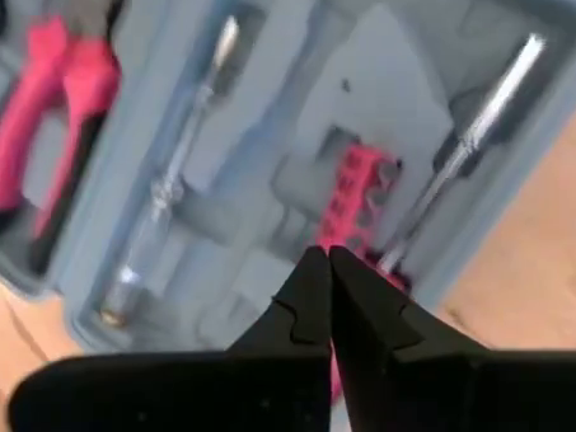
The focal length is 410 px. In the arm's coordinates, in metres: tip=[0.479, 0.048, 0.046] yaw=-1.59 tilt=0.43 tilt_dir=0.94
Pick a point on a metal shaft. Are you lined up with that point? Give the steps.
Metal shaft: pixel (502, 94)
Going straight down, the gripper lands at: (368, 240)
Offset right in the image ~ 0.043 m
Offset up in the image ~ 0.052 m
Image right, in the arm's axes = (cos(yaw), sin(yaw)) = (cos(-1.59), sin(-1.59)) = (-0.019, -1.000)
Image up, in the arm's axes = (-sin(yaw), cos(yaw)) = (1.000, -0.019)
Move = offset right * image right + offset up * image up = 0.043 * (-0.019, -1.000) + 0.052 * (1.000, -0.019) = (0.051, -0.044) m
New position = tip + move = (0.479, 0.048) + (0.051, -0.044) = (0.530, 0.004) m
Length of the move = sqrt(0.051**2 + (-0.044)**2) = 0.067 m
Lined up (within 0.02 m)? 0.067 >= 0.02, so no
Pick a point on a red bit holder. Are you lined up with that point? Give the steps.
Red bit holder: pixel (369, 167)
Going straight down, the gripper lands at: (368, 240)
Offset right in the image ~ -0.001 m
Offset up in the image ~ 0.027 m
Image right, in the arm's axes = (cos(yaw), sin(yaw)) = (cos(-1.59), sin(-1.59)) = (-0.019, -1.000)
Image up, in the arm's axes = (-sin(yaw), cos(yaw)) = (1.000, -0.019)
Move = offset right * image right + offset up * image up = -0.001 * (-0.019, -1.000) + 0.027 * (1.000, -0.019) = (0.027, 0.000) m
New position = tip + move = (0.479, 0.048) + (0.027, 0.000) = (0.506, 0.048) m
Length of the move = sqrt(0.027**2 + 0.000**2) = 0.027 m
Lined up (within 0.02 m)? 0.027 >= 0.02, so no
